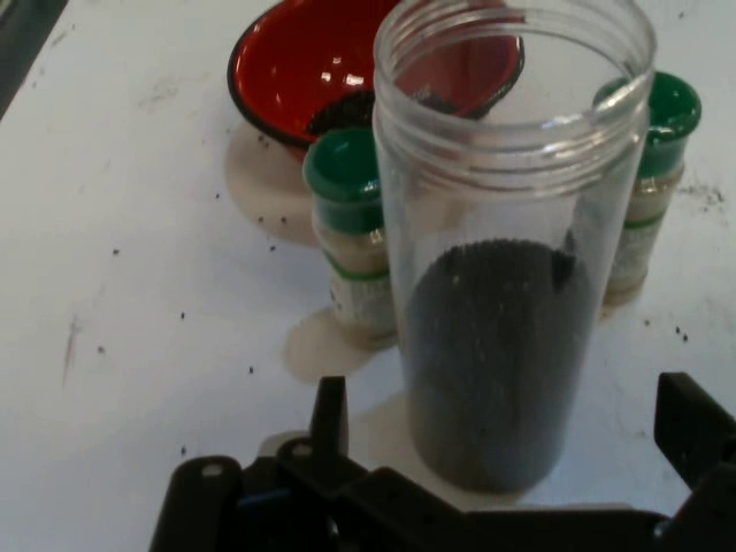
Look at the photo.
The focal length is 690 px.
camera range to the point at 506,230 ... 173 mm
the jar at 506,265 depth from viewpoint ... 181 mm
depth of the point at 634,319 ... 318 mm
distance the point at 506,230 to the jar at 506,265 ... 12 mm
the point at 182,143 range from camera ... 431 mm
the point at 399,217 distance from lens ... 190 mm
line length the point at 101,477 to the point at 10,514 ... 39 mm
